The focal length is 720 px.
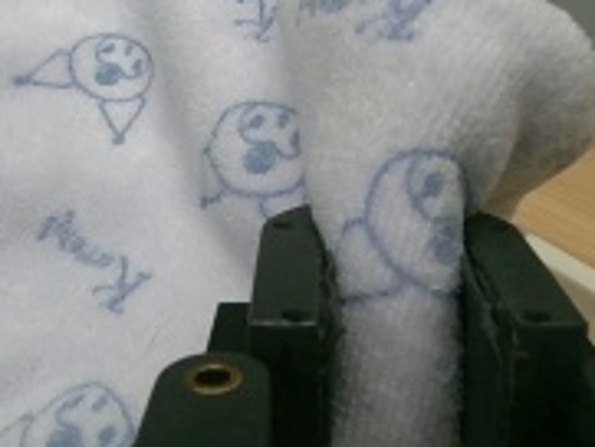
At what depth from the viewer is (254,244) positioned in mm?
113

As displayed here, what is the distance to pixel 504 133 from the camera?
9.0 cm

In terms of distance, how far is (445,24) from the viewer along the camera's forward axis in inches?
3.51

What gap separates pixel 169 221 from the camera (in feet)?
0.396

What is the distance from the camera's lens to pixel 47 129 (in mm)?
135

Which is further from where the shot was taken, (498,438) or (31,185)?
(31,185)

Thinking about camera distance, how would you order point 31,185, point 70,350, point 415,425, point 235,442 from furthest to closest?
point 31,185, point 70,350, point 415,425, point 235,442

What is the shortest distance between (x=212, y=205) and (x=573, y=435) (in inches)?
2.70

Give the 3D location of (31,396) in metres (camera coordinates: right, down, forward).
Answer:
(-0.037, 0.024, 0.101)

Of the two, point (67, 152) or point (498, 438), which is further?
point (67, 152)

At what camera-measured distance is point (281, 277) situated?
0.082 meters

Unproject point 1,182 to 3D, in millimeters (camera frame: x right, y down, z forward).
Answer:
(-52, -7, 127)

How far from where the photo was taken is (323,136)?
0.094 m

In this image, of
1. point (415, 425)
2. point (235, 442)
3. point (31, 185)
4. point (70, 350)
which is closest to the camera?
point (235, 442)

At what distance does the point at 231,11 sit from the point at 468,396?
8.9 centimetres

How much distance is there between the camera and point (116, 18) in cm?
15.2

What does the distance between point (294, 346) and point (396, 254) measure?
0.019m

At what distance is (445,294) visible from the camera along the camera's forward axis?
0.086 meters

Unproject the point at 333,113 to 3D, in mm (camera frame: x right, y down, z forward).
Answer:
(5, -14, 93)

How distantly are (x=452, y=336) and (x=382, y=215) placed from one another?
0.67 inches

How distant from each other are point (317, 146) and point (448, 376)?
1.33 inches

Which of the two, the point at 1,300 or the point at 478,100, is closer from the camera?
the point at 478,100
